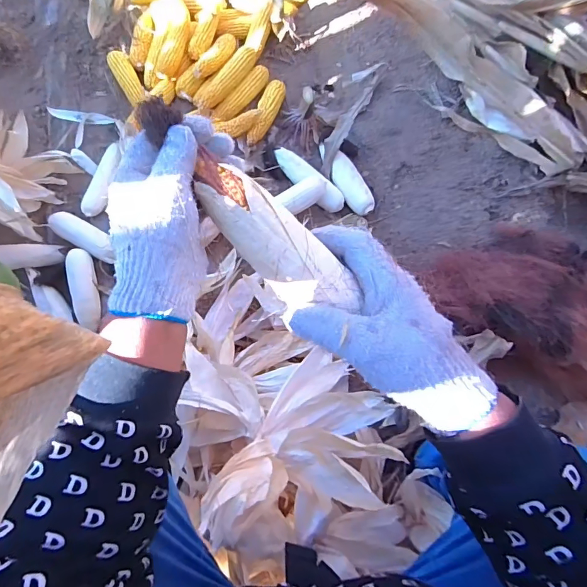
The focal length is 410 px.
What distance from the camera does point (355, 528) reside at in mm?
694

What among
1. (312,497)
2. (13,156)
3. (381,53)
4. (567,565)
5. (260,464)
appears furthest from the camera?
(381,53)

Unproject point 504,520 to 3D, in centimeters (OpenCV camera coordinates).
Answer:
(14.0, 15.0, 31.3)

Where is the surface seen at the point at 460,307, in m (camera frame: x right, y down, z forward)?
(0.307, 0.020, 0.811)

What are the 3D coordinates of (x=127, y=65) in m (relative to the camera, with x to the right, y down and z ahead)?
(-0.413, -0.568, 0.929)

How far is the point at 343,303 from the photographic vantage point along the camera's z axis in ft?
1.044

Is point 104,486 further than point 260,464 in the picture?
No

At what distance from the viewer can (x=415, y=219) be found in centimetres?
94.0

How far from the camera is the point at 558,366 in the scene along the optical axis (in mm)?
813

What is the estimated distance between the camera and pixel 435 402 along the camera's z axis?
1.006 feet

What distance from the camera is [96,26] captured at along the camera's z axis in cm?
96.9

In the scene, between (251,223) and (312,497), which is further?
(312,497)

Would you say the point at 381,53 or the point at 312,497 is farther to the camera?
the point at 381,53

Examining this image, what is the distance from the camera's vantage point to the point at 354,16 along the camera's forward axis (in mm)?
1060

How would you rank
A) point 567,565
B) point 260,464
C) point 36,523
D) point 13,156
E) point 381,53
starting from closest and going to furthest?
1. point 36,523
2. point 567,565
3. point 260,464
4. point 13,156
5. point 381,53

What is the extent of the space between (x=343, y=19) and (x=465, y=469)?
112.9 cm

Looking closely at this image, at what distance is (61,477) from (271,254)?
204mm

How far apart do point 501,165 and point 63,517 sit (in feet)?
3.346

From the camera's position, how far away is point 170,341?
1.012 ft

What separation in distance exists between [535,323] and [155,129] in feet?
2.317

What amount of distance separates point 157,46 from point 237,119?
28.4 centimetres

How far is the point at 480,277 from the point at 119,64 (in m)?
0.950

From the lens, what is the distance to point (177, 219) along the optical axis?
0.907 feet
